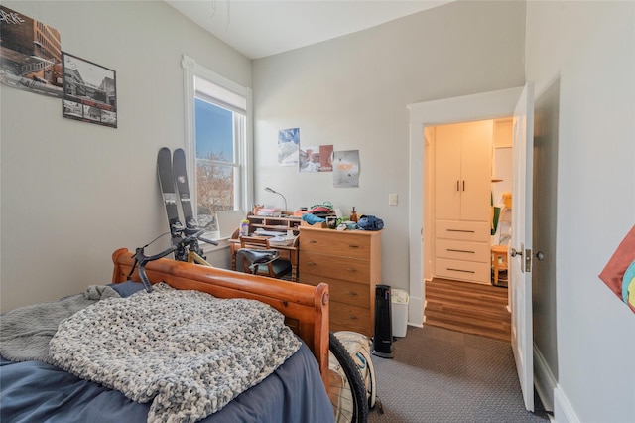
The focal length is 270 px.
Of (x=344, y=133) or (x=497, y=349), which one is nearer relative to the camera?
(x=497, y=349)

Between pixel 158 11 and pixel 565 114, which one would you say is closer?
pixel 565 114

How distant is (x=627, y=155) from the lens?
3.14 ft

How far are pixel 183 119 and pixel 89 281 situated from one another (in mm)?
1628

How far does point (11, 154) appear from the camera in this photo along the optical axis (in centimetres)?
161

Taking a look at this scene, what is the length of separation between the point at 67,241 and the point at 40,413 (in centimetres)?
157

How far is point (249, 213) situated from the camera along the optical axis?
335 centimetres

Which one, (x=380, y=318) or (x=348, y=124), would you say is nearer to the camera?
(x=380, y=318)

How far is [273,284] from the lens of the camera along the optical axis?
46.3 inches

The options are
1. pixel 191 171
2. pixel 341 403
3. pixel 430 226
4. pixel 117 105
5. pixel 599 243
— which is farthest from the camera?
pixel 430 226

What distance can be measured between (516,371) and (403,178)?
71.0 inches

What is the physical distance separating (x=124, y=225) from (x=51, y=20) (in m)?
1.46

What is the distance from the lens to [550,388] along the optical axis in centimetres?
162

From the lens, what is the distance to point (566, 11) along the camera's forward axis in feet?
4.75

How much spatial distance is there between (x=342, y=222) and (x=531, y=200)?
1.52m

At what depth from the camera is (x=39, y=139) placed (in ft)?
5.66

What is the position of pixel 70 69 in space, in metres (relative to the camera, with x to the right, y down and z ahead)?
(-1.72, -0.99, 1.86)

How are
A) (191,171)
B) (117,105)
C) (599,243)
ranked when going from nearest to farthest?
(599,243), (117,105), (191,171)

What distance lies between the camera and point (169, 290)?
4.58 ft

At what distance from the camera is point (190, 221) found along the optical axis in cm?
259

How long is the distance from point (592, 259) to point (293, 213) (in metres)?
2.61

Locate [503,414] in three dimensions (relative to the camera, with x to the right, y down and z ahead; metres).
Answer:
(1.11, 1.22, 1.60)

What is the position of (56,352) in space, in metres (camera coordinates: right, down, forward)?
(-0.88, 0.47, 0.90)
